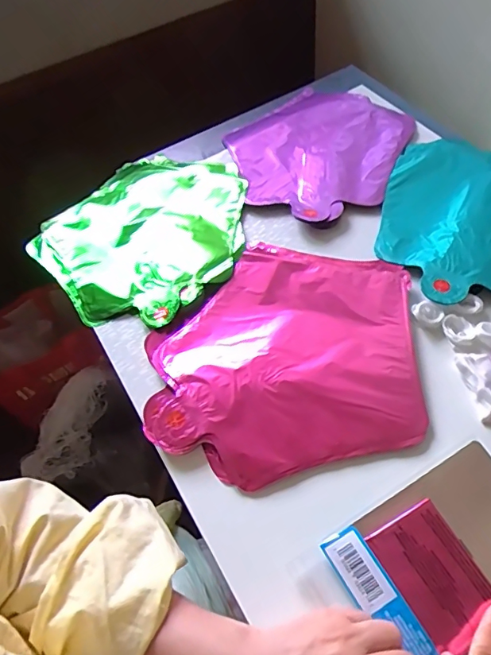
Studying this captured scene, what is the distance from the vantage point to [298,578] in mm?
357

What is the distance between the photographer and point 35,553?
0.336m

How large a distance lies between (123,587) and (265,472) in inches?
5.29

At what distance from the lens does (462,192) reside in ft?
1.781

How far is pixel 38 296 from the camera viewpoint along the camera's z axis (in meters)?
1.082

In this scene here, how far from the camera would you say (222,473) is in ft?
1.305

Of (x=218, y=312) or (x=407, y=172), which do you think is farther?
(x=407, y=172)

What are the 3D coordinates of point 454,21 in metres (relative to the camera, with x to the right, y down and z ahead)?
(0.496, -0.728, 1.130)

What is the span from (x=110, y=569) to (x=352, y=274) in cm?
34.3

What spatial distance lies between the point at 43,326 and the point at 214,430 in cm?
84.6

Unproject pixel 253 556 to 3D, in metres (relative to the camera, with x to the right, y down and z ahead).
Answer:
(0.007, 0.189, 0.392)

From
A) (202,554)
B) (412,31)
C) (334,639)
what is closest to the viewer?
(334,639)

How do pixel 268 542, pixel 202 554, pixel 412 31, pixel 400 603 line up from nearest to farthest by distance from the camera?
pixel 400 603, pixel 268 542, pixel 202 554, pixel 412 31

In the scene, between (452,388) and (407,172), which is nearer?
(452,388)

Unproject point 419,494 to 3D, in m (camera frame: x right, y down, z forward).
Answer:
(0.134, 0.128, 0.367)

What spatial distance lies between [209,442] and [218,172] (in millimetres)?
367

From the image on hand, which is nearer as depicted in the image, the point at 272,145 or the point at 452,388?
the point at 452,388

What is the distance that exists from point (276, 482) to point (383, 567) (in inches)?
3.90

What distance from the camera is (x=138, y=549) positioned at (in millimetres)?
345

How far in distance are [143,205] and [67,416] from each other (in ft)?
1.830

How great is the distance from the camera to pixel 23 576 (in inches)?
12.83

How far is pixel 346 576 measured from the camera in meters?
0.342

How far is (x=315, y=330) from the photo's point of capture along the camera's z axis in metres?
0.457
